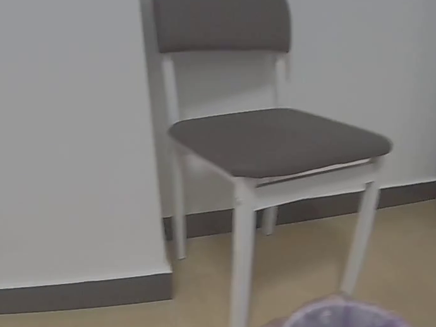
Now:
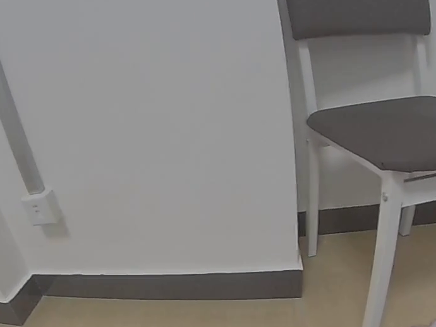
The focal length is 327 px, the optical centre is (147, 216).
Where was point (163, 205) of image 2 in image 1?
[29, 215]
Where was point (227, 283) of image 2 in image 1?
[99, 290]
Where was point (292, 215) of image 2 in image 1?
[157, 221]
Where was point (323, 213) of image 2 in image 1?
[189, 217]
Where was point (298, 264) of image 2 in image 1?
[167, 267]
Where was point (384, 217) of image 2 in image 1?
[239, 221]
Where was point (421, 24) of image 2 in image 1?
[282, 42]
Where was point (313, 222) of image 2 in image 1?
[180, 226]
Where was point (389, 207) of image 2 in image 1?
[243, 211]
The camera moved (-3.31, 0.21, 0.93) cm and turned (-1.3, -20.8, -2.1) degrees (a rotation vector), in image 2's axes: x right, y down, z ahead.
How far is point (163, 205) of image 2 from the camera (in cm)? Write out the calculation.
Match in image 1: (29, 215)
Lens distortion: too large to triangulate
Depth ≈ 76.9 cm
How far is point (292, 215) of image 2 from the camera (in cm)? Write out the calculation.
Match in image 1: (157, 221)
Lens distortion: too large to triangulate
Depth ≈ 69.7 cm
